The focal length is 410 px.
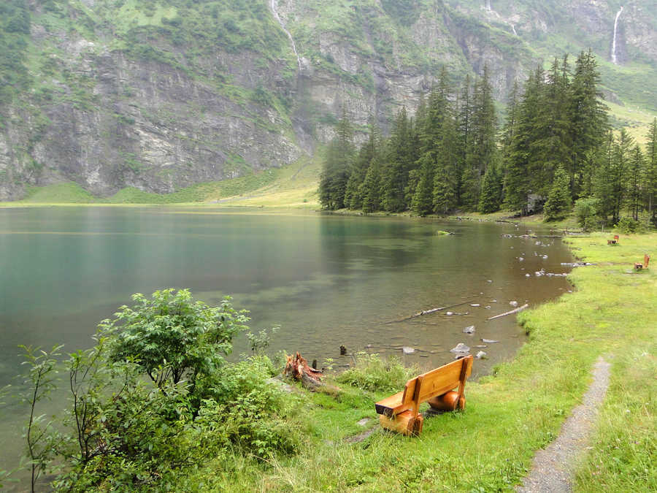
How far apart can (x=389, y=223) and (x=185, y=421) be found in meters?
63.4

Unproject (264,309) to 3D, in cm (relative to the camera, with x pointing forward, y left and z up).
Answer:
(1891, 296, -291)

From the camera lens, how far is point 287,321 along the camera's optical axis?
1692cm

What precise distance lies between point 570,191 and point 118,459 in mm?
67208

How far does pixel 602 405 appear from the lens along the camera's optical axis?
711 cm

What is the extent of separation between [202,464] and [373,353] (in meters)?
8.16

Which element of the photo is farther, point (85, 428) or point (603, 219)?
point (603, 219)

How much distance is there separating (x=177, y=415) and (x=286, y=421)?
179cm

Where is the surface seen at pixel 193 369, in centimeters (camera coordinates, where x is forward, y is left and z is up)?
(768, 255, -231)

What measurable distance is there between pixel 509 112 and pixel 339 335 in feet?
247

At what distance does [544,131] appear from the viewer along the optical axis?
62.9 metres

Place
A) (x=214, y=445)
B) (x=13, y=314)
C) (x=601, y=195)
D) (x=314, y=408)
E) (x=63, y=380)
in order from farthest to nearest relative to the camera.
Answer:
(x=601, y=195), (x=13, y=314), (x=63, y=380), (x=314, y=408), (x=214, y=445)

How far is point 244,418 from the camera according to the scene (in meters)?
6.64

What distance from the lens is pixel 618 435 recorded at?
17.3 feet

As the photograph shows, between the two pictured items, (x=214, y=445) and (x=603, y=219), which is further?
(x=603, y=219)

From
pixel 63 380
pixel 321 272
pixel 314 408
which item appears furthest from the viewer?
pixel 321 272

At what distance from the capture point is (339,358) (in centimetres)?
1282

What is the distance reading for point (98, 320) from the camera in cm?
1716

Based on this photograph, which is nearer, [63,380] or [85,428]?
[85,428]

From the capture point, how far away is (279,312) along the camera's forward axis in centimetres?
1827

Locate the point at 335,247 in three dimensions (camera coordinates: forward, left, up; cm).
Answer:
(3941, -67, -7)

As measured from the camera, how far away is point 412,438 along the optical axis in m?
6.36

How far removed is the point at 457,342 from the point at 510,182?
58.4 meters
